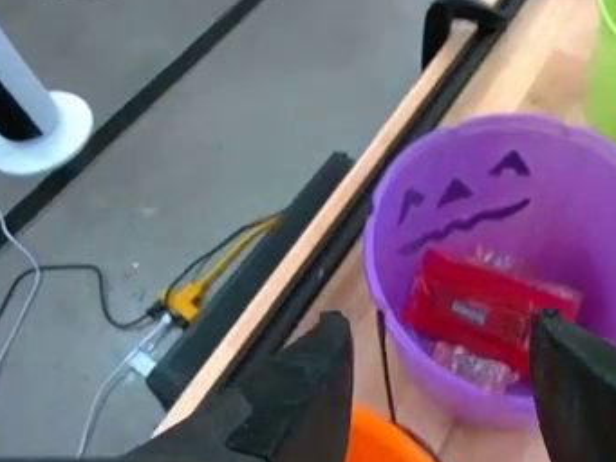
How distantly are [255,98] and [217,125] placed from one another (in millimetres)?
139

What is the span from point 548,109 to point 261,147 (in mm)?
1189

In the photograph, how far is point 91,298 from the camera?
1.485 metres

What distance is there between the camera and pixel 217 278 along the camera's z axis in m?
1.446

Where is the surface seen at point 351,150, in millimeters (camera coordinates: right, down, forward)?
(121, -218, 1588)

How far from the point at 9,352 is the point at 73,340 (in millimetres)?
147

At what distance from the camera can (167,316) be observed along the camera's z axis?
142.3 centimetres

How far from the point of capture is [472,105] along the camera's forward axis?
1.727 feet

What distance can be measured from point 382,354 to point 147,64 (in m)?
1.682

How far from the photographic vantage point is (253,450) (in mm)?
61

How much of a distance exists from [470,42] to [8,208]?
1.473 m

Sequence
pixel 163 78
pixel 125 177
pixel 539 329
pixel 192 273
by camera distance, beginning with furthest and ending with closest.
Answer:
pixel 163 78 → pixel 125 177 → pixel 192 273 → pixel 539 329

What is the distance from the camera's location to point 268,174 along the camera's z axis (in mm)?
1594

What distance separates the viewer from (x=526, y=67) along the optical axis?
0.539 m

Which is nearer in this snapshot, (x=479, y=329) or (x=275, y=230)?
(x=479, y=329)

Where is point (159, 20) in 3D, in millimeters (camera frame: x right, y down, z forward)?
(-475, -687, 1993)

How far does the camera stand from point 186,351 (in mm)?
837

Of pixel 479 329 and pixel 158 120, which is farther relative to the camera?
pixel 158 120

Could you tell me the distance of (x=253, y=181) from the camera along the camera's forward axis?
1.587 metres

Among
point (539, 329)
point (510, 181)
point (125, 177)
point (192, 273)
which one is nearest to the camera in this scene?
point (539, 329)

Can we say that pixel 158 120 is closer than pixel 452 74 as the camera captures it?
No

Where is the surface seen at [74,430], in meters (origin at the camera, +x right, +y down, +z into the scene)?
(-0.491, 0.427, 1.320)

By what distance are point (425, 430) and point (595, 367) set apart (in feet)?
1.105
